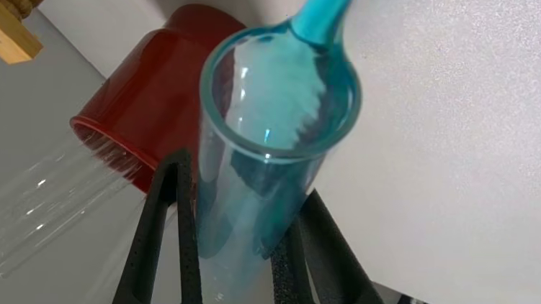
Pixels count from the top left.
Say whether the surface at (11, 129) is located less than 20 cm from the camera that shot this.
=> Nope.
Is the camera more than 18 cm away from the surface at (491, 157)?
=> Yep.
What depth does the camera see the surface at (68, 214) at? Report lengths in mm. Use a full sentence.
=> In this image, the depth of the surface at (68, 214) is roughly 435 mm.
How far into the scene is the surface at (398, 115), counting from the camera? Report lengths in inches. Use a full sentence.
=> From the lens, the surface at (398, 115) is about 9 in away.
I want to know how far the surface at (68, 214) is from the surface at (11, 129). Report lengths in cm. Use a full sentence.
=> The direct distance between the surface at (68, 214) and the surface at (11, 129) works out to 10 cm.
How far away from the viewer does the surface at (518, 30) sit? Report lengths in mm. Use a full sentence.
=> The distance between the lens and the surface at (518, 30) is 168 mm.
